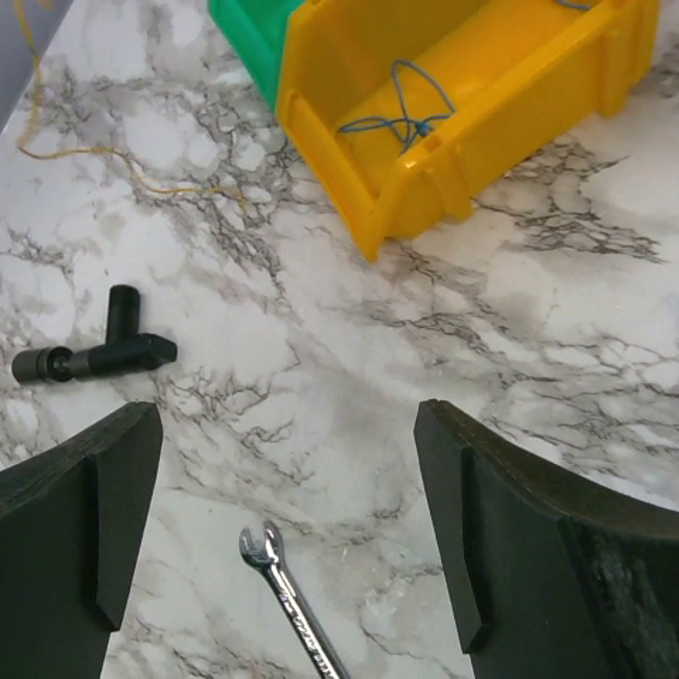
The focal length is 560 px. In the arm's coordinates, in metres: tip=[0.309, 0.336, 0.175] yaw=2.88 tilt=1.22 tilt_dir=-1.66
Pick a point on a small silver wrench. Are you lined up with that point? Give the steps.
Small silver wrench: pixel (266, 558)
Where the gripper would land if lowered vertically: (428, 465)
Gap right in the picture ≈ -0.094 m
Gap up in the picture ≈ -0.047 m
Picture right, in the arm's axes = (cos(yaw), sin(yaw)) = (cos(2.88), sin(2.88)) = (-0.966, 0.259)
Picture up, in the arm's axes = (-sin(yaw), cos(yaw)) = (-0.259, -0.966)
Move = gap right × picture right + gap up × picture up = -0.094 × (-0.966, 0.259) + (-0.047) × (-0.259, -0.966) = (0.103, 0.021) m
Goal = tip + move = (0.309, 0.336) + (0.103, 0.021) = (0.412, 0.357) m
Distance to move = √(0.103² + 0.021²) = 0.105 m
Lined up (within 0.02 m)? 0.105 ≥ 0.02, so no
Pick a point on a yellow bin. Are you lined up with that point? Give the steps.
Yellow bin: pixel (524, 67)
Where the gripper would land if lowered vertically: (428, 465)
Gap right in the picture ≈ 0.072 m
Gap up in the picture ≈ 0.152 m
Picture right, in the arm's axes = (cos(yaw), sin(yaw)) = (cos(2.88), sin(2.88)) = (-0.966, 0.259)
Picture up, in the arm's axes = (-sin(yaw), cos(yaw)) = (-0.259, -0.966)
Move = gap right × picture right + gap up × picture up = 0.072 × (-0.966, 0.259) + 0.152 × (-0.259, -0.966) = (-0.109, -0.128) m
Goal = tip + move = (0.309, 0.336) + (-0.109, -0.128) = (0.200, 0.208) m
Distance to move = √((-0.109)² + (-0.128)²) = 0.168 m
Lined up (within 0.02 m)? 0.168 ≥ 0.02, so no
